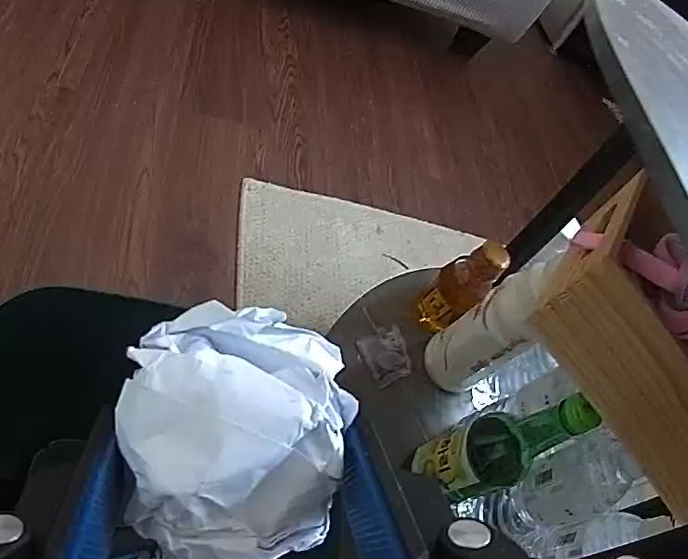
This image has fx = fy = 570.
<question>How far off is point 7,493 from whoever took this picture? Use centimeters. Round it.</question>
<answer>Approx. 41 cm.</answer>
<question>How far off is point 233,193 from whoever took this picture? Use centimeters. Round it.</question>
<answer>Approx. 76 cm.</answer>
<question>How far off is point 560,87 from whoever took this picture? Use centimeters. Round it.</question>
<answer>Approx. 143 cm.</answer>
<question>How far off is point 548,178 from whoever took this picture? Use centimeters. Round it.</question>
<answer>Approx. 114 cm.</answer>
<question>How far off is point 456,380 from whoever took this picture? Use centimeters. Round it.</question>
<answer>Approx. 55 cm.</answer>
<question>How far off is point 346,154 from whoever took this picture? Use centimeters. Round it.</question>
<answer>Approx. 90 cm.</answer>
